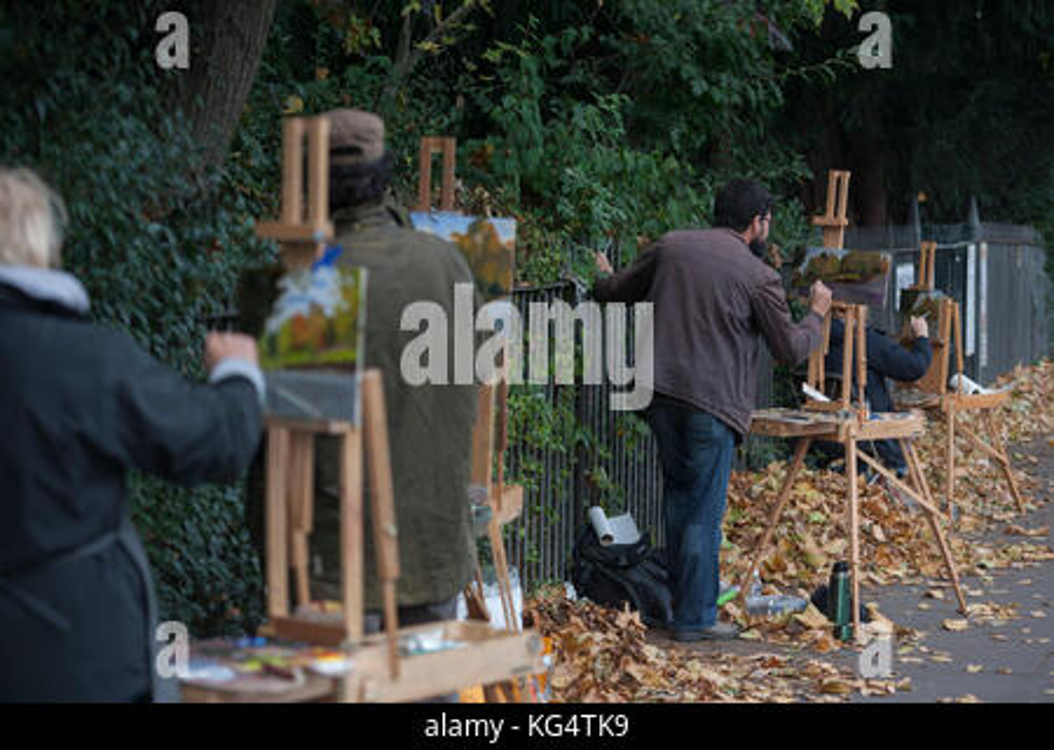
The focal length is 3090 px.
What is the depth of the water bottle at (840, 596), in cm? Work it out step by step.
Endpoints: (839, 560), (842, 640)
Physical span ≈ 40.3 cm
Span in pixels = sqrt((842 - 839)^2 + (640 - 560)^2) = 80 px
Depth = focal length * physical span / span in pixels = 3090 * 40.3 / 80 = 1556.6 cm
